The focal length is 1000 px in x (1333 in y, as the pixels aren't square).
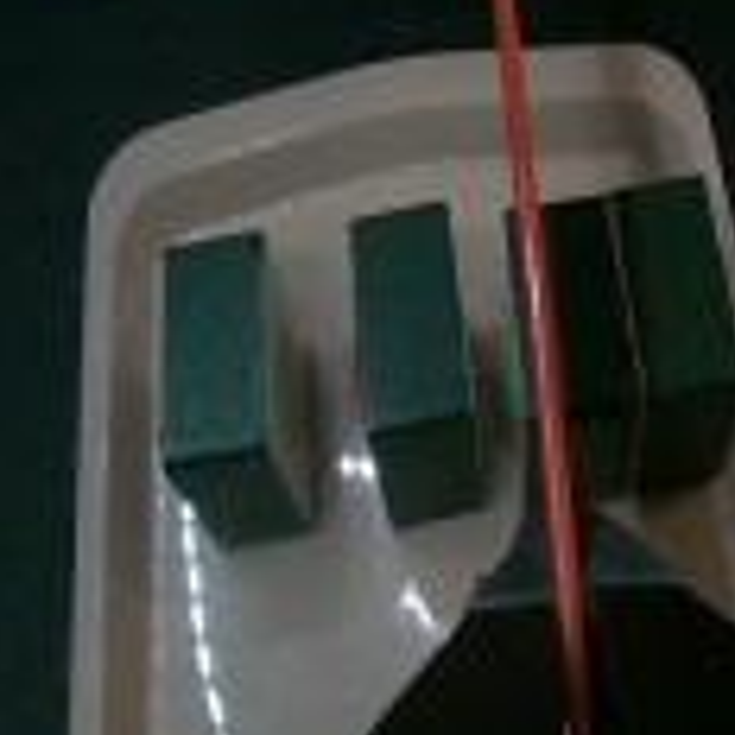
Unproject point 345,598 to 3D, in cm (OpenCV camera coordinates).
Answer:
(-0.4, 3.8, 22.1)

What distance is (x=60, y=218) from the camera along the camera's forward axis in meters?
0.27

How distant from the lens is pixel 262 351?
0.20 m

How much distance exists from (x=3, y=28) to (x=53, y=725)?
0.15m

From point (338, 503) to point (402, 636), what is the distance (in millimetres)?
28

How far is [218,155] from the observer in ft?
0.83

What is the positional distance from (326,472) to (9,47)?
137 mm

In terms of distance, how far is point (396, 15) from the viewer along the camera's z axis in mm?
277

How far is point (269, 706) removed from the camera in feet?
0.71

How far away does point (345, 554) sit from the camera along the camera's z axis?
225mm

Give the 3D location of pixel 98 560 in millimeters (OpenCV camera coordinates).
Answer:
(-57, 31, 226)

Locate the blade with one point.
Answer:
[516, 117]

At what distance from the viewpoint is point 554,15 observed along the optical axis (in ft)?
0.86

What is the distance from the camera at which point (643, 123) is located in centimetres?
23.9

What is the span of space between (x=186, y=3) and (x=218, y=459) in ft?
0.43
